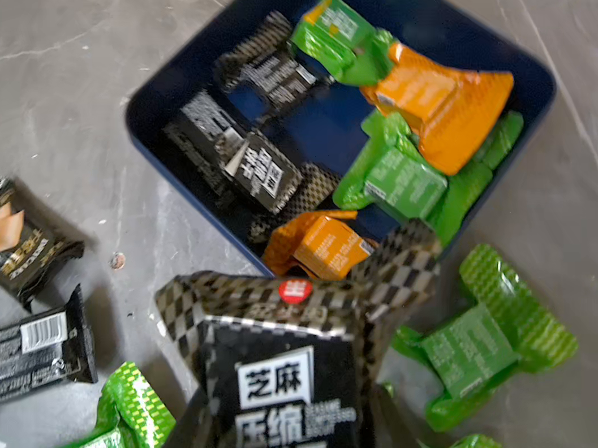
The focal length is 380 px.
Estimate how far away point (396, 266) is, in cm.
9.6
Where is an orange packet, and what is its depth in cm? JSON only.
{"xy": [452, 110], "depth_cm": 23.0}
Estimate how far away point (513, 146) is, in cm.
21.9
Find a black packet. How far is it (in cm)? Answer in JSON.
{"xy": [18, 358], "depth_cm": 21.5}
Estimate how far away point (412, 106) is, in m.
0.236
